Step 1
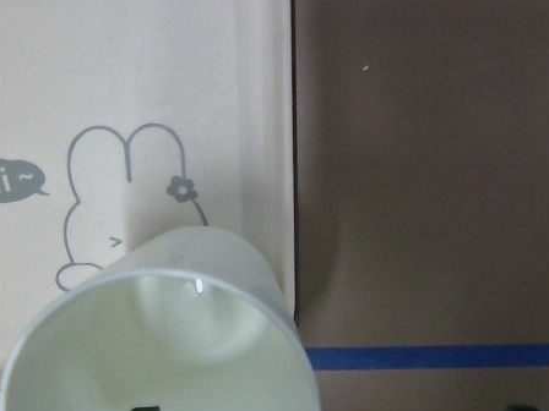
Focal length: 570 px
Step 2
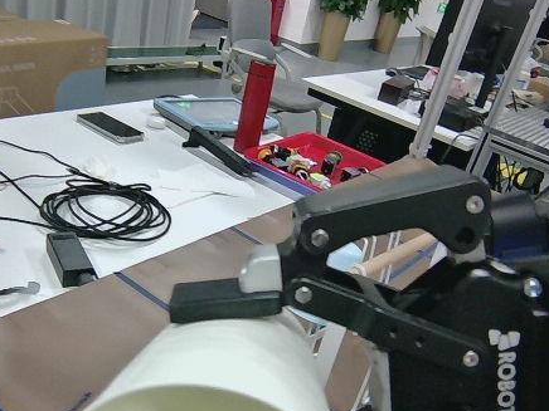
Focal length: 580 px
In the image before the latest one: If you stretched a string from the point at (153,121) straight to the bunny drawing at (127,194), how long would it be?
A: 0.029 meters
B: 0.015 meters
A
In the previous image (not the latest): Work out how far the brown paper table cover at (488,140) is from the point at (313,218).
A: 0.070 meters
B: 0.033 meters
A
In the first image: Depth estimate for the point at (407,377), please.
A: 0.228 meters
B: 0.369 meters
A
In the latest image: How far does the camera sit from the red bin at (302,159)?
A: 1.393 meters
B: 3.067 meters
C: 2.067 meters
A
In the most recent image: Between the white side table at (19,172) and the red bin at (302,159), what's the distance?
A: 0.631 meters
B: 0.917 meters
A
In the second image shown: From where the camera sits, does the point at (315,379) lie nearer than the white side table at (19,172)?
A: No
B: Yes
B
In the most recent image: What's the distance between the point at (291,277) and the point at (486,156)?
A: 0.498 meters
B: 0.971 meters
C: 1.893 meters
C
